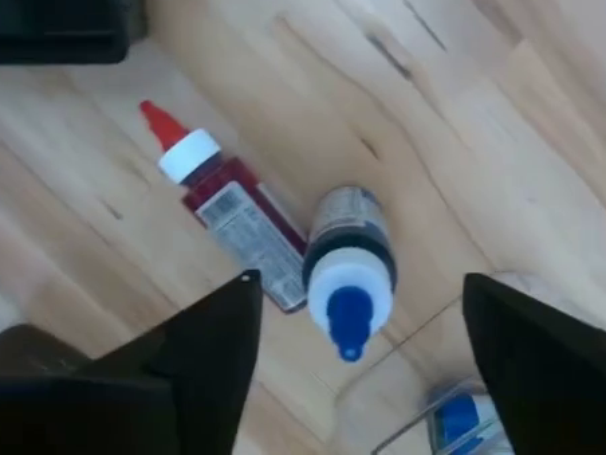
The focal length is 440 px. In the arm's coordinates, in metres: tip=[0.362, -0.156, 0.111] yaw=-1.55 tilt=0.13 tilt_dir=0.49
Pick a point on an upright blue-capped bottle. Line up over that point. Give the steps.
Upright blue-capped bottle: pixel (349, 274)
Spot straight below the gripper: (360, 241)
Offset right in the picture ≈ -0.004 m
Offset up in the picture ≈ -0.007 m
Picture right, in the arm's axes = (cos(yaw), sin(yaw)) = (cos(-1.55), sin(-1.55)) = (0.021, -1.000)
Picture up, in the arm's axes = (-sin(yaw), cos(yaw)) = (1.000, 0.021)
Move = offset right · picture right + offset up · picture up = -0.004 · (0.021, -1.000) + (-0.007) · (1.000, 0.021) = (-0.007, 0.004) m
Goal = tip + move = (0.362, -0.156) + (-0.007, 0.004) = (0.355, -0.152) m
Length of the move = √((-0.007)² + 0.004²) = 0.008 m
Lined up before moving (within 0.02 m)? 0.008 < 0.02, so yes
